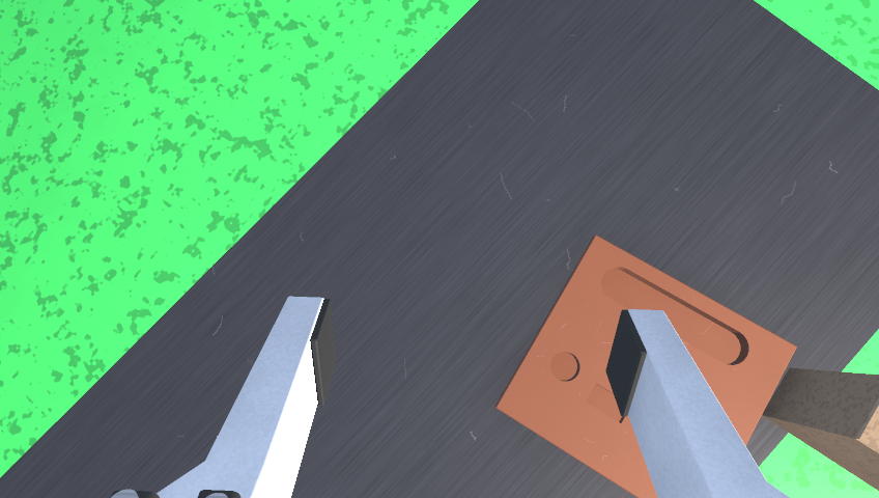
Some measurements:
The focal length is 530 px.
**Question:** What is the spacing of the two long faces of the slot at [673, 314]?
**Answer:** 0.019 metres.

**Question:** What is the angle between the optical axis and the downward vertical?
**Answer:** 11°.

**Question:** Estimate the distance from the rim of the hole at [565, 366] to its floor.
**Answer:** 0.008 metres.

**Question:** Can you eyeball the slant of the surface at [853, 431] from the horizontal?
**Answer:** 89°.

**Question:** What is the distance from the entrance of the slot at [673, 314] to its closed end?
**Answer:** 0.009 metres.

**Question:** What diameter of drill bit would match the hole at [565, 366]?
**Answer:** 0.016 metres.

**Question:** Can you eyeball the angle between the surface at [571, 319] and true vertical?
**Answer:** 90°.

